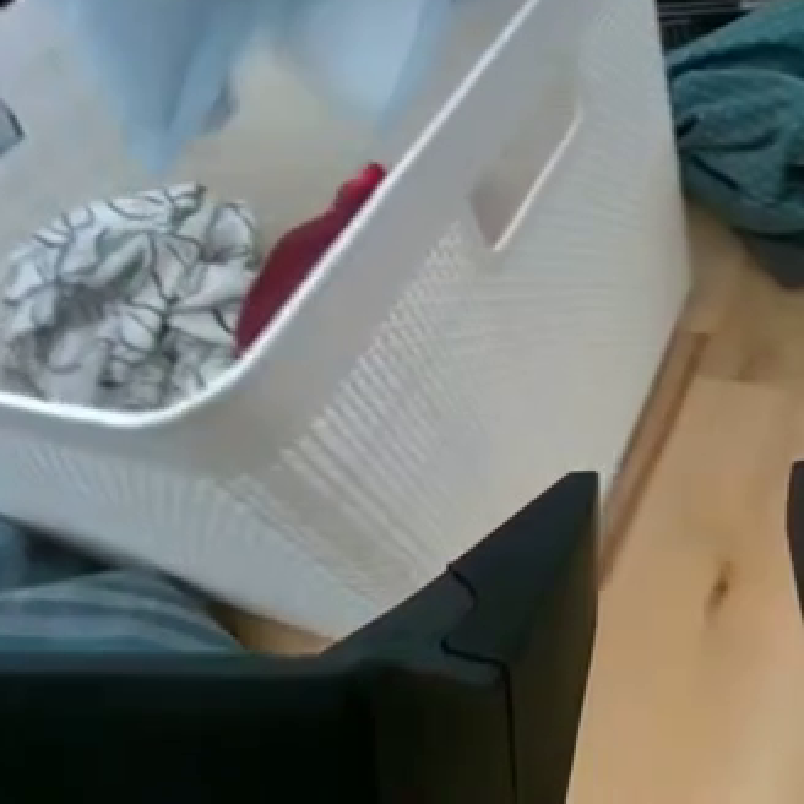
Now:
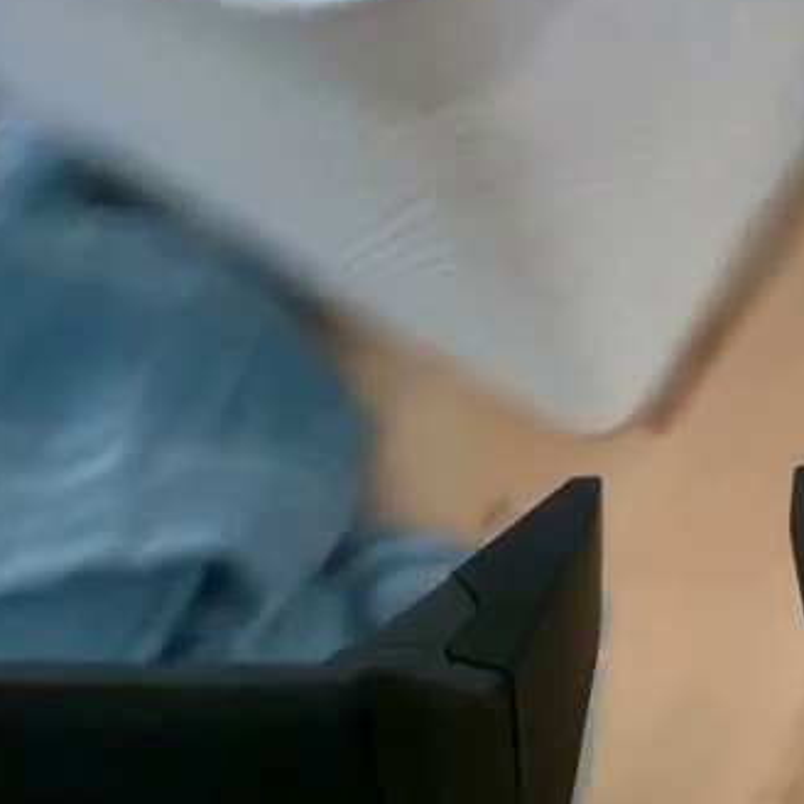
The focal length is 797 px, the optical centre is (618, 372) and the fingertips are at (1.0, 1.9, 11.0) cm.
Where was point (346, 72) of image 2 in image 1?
[198, 452]
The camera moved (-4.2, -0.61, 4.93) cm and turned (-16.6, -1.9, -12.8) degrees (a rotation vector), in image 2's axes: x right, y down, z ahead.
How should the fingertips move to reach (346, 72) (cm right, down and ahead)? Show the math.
In image 1: (198, 452)
Lens distortion: small
Without the rotation = (198, 452) rotated by (16.6, 1.9, 12.8) degrees = (238, 127)
Disparity in x = 238 − 346 = -108 px
Pixels from centre = 238 − 618 = -380 px
Depth = (focal length × move right − pixels from centre × move ahead) / disparity = (797 × (-4.2) − (-380) × 4.93) / (-108) = (-3347.4 − (-1873.4)) / (-108) = -1474 / (-108) = 13.6 cm
Right of the camera = (x − centre x) × depth / focal length = (346 − 618) × 13.6 / 797 = -4.6 cm
Down from the camera = (y − centre y) × depth / focal length = (72 − 372) × 13.6 / 797 = -5.1 cm
From the fingertips = (right, down, depth) − fingertips = (-4.6, -5.1, 13.6) − (1.0, 1.9, 11.0) = (-5.6, -7.0, 2.6) cm
Between the fingers? no
